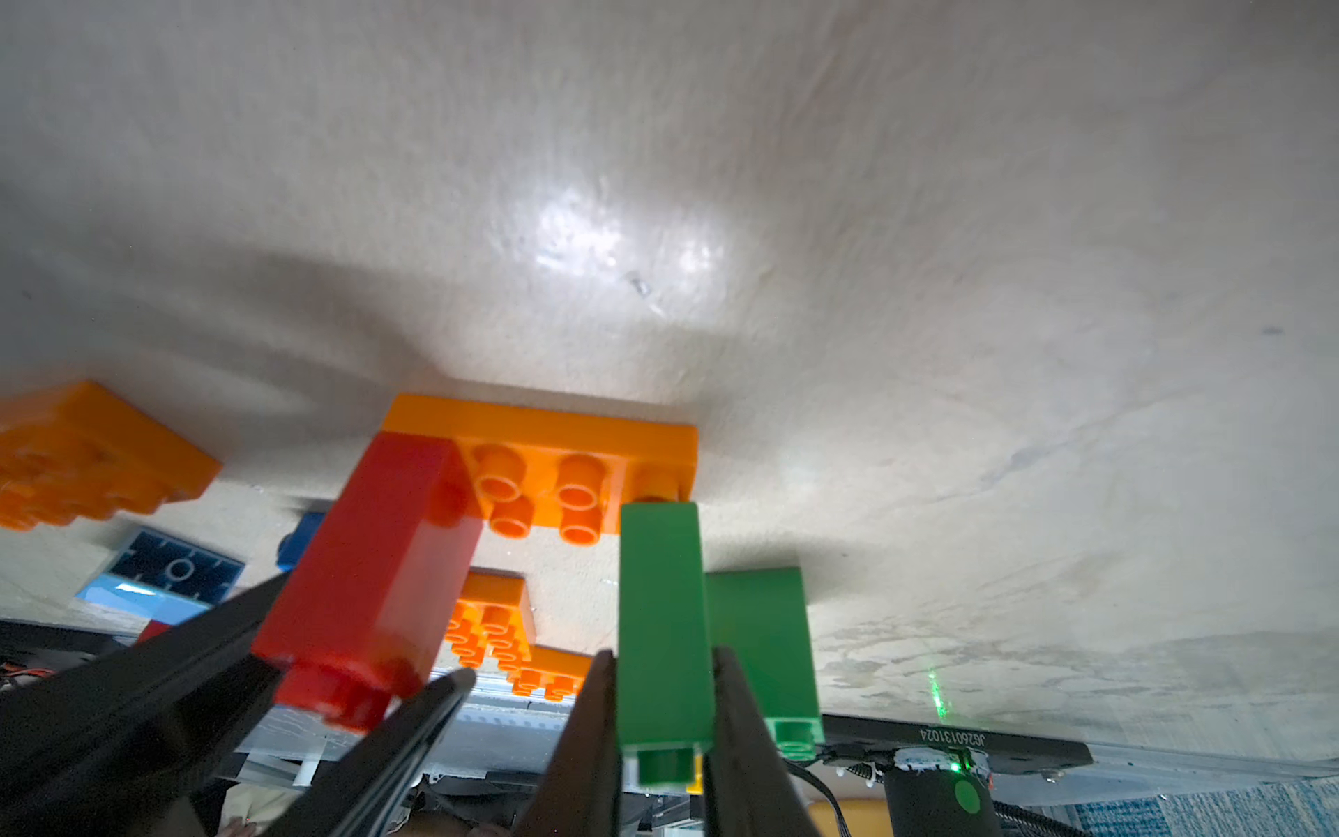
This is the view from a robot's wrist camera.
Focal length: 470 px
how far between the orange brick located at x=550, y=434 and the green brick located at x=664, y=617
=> Looks like 4.0 cm.
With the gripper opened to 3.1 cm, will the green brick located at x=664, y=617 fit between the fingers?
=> yes
